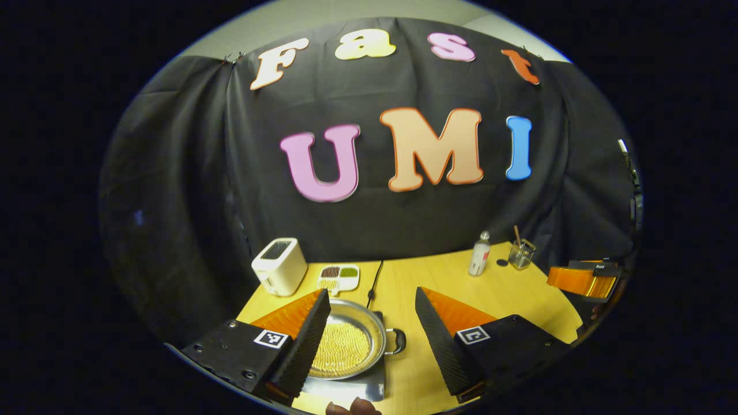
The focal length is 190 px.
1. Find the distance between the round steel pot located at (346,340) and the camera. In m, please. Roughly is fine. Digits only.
0.33
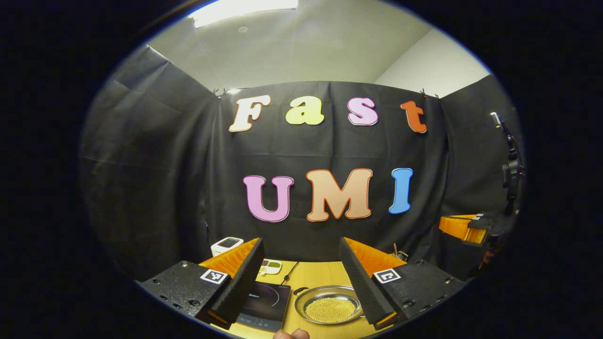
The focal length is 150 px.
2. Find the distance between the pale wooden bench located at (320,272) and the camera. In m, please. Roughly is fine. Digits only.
0.60
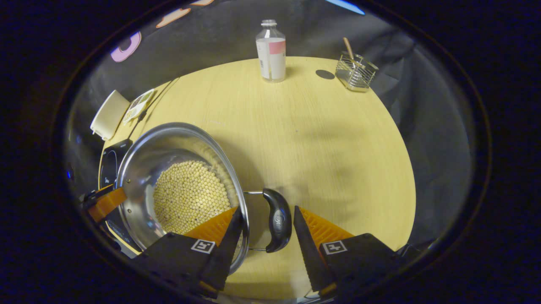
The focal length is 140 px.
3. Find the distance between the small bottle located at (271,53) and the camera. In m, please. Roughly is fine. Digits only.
0.20
